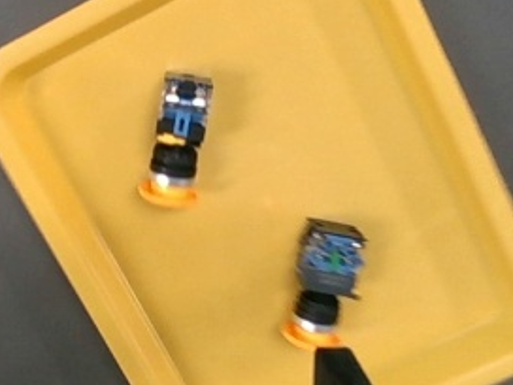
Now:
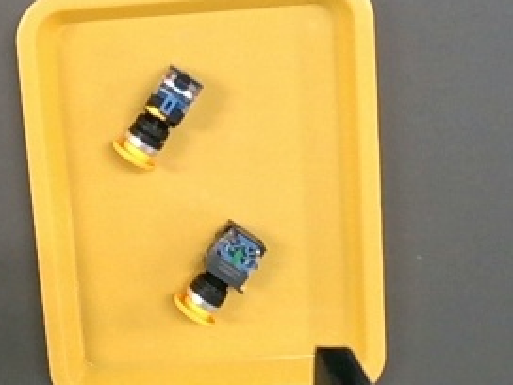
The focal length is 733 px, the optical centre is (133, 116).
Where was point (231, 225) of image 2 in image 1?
[312, 225]
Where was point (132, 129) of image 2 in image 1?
[153, 166]
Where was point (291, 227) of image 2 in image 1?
[382, 197]
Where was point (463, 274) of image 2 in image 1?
out of view
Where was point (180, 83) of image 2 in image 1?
[184, 94]
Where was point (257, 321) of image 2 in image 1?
[388, 318]
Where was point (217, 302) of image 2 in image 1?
[332, 320]
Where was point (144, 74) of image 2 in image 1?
[140, 98]
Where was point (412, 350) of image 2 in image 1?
out of view
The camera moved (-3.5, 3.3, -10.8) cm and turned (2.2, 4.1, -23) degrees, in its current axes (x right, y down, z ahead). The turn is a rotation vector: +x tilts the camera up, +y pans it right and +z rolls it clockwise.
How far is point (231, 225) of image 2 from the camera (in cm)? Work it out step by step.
Same point in image 1: (312, 225)
Lens distortion: small
With the camera's turn undone = (312, 225) rotated by (-2.2, -4.1, 23) degrees = (198, 303)
Disparity in y = 303 - 225 = 78 px
Pixels from centre = 303 - 116 = 187 px
Depth = (focal length * move down - pixels from centre * move ahead) / disparity = (733 * 3.3 - 187 * (-10.8)) / 78 = (2418.9 - (-2019.6)) / 78 = 4438.5 / 78 = 56.9 cm
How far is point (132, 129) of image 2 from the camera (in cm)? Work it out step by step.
Same point in image 1: (153, 166)
Lens distortion: small
With the camera's turn undone = (153, 166) rotated by (-2.2, -4.1, 23) degrees = (75, 187)
Disparity in y = 187 - 129 = 58 px
Pixels from centre = 187 - 116 = 71 px
Depth = (focal length * move down - pixels from centre * move ahead) / disparity = (733 * 3.3 - 71 * (-10.8)) / 58 = (2418.9 - (-766.8)) / 58 = 3185.7 / 58 = 54.9 cm
